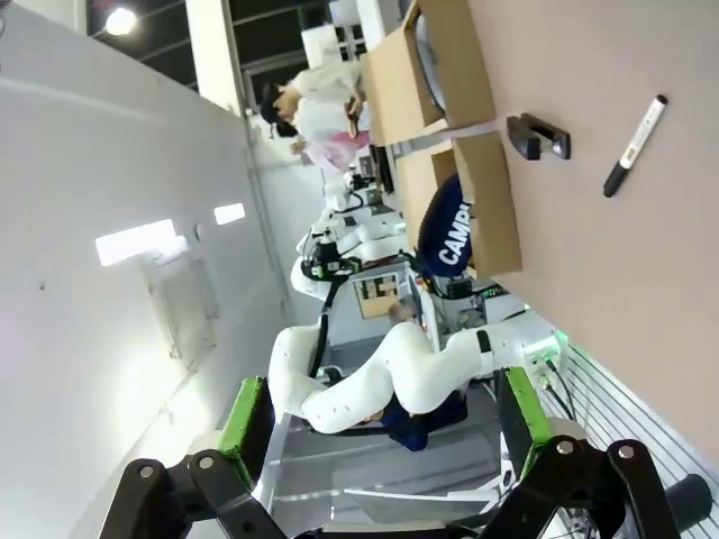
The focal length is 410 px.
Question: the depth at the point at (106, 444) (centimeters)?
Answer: 176.4 cm, roughly.

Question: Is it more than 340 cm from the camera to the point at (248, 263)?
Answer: yep

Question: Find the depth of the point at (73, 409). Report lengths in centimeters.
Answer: I'd say 160.3 cm.

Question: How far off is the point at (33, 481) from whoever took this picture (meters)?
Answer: The camera is 1.183 m from the point at (33, 481).

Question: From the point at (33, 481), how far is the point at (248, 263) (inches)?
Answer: Close to 161.2 in.

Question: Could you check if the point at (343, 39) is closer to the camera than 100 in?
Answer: nope

